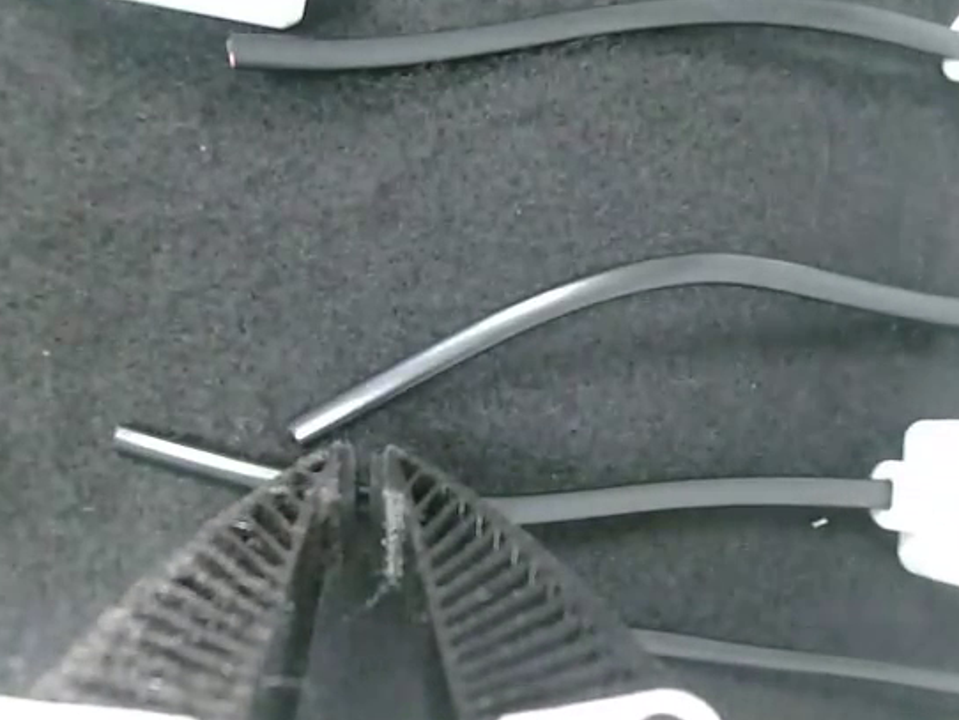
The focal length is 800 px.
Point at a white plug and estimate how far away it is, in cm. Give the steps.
Position in the image: (942, 522)
Edges: (929, 420), (929, 579)
Apparent size = 579 - 420 = 159 px
Real size ≈ 3.0 cm
Distance = focal length × real size / apparent size = 800 × 3.0 / 159 = 15.1 cm
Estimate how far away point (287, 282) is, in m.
0.15
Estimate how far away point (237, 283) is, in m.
0.15
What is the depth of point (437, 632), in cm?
9.1
